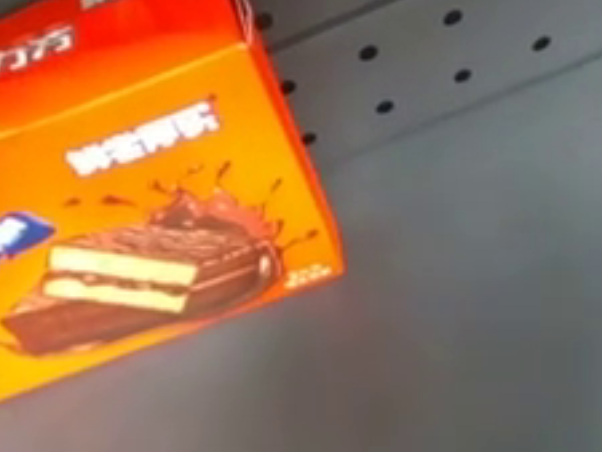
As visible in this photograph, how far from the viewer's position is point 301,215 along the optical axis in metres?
0.223

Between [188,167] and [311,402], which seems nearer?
[188,167]

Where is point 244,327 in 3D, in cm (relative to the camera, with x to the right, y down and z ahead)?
(-1.7, 3.0, 25.7)

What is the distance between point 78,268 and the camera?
215 mm

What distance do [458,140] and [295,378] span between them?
0.089 m

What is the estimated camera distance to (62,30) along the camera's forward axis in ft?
0.614

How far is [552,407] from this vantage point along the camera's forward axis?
226 mm

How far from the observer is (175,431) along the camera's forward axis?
24.5 cm

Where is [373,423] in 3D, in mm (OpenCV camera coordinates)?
(19, 53, 234)

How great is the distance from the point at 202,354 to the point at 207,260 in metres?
0.041

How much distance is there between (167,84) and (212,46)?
12 millimetres

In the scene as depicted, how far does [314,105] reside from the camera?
10.08 inches

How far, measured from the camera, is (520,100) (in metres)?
0.275

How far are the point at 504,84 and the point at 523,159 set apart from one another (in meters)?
0.025

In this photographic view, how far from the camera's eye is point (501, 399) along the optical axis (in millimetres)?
230

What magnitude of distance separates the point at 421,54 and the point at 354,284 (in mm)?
68

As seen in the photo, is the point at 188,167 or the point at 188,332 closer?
the point at 188,167

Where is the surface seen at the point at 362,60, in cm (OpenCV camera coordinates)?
(1.7, -4.6, 24.8)

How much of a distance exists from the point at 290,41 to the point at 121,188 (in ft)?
0.223

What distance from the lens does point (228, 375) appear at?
250mm
